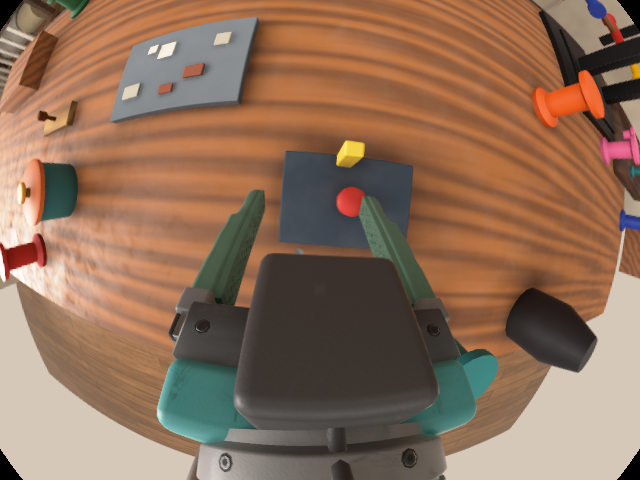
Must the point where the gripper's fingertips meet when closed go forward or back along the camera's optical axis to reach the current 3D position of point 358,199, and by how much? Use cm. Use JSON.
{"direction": "forward", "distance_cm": 2.8}

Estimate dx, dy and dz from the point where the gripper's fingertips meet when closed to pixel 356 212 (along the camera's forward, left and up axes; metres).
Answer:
(0.031, -0.037, -0.003)

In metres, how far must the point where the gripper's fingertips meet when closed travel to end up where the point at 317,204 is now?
0.051

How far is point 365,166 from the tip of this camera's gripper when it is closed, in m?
0.080

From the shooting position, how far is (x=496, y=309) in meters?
0.295

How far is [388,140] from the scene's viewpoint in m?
0.246

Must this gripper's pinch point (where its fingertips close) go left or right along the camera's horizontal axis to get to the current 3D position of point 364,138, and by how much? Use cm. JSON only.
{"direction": "right", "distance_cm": 5.6}

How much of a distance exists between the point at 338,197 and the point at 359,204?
0.063 ft

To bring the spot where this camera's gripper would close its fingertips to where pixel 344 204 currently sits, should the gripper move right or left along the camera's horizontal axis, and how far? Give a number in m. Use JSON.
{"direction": "right", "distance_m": 0.026}

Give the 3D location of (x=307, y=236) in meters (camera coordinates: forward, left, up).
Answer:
(0.222, 0.012, 0.003)

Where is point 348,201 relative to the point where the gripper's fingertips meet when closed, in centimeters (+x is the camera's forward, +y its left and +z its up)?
(2.9, -2.9, 0.6)

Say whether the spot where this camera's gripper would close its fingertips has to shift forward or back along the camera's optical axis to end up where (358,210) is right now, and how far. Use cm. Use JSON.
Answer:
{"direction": "forward", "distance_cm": 3.0}

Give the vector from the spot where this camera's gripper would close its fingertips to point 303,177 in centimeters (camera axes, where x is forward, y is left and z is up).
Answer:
(4.6, 1.1, 3.2)

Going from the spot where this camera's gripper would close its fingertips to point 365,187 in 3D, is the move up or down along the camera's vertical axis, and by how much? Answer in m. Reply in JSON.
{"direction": "up", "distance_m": 0.023}

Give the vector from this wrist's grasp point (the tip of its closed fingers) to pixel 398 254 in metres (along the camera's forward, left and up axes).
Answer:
(-0.059, -0.043, -0.034)

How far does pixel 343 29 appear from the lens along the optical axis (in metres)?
0.216

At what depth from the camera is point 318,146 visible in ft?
0.805

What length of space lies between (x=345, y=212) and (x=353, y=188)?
22 millimetres

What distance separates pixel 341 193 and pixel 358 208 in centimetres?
2.0

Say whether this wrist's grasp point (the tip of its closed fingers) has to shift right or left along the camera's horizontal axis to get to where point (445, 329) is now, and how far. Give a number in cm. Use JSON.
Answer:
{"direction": "right", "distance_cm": 4.4}
